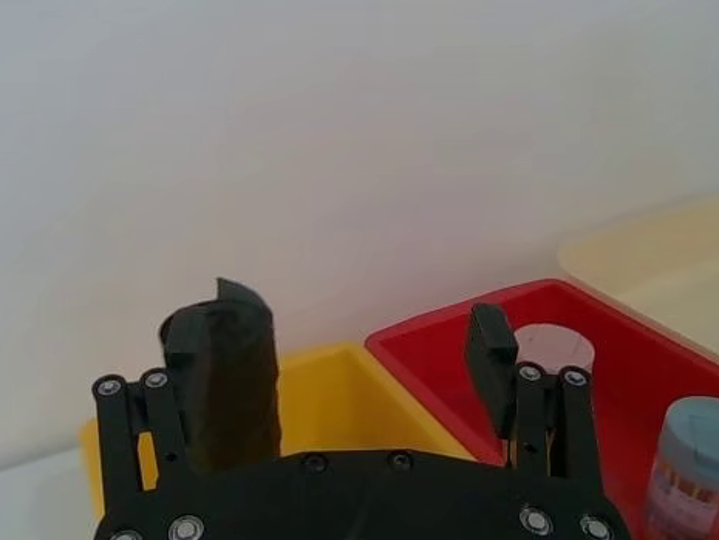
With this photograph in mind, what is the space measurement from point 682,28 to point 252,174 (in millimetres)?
407

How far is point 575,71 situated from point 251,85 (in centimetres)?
27.7

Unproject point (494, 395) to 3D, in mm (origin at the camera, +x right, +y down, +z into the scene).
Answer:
(35, 32, 159)

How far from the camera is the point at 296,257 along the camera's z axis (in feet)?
1.44

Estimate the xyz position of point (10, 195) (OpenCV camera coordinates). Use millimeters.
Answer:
(-199, -42, 336)

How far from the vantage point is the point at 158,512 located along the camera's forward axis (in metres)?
0.11

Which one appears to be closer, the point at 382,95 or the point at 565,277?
the point at 382,95

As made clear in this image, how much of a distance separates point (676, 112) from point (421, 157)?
287 millimetres

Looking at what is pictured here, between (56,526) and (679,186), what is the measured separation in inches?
24.84

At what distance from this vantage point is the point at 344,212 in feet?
1.47

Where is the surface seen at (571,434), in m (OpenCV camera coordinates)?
(0.049, 0.038, 0.142)

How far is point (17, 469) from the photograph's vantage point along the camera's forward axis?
0.41m

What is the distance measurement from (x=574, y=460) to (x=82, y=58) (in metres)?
0.32

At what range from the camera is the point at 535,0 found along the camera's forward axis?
1.491 feet

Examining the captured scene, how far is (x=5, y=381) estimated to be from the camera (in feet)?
1.25

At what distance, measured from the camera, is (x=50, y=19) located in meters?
0.31

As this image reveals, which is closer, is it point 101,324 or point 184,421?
point 184,421

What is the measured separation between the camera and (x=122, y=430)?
0.14 metres

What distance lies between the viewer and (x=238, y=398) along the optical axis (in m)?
0.25

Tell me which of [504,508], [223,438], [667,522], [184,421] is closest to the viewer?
[504,508]

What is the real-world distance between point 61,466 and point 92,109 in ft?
0.80

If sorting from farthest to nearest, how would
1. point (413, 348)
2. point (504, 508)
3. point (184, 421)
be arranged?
1. point (413, 348)
2. point (184, 421)
3. point (504, 508)

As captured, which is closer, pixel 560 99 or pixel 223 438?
pixel 223 438
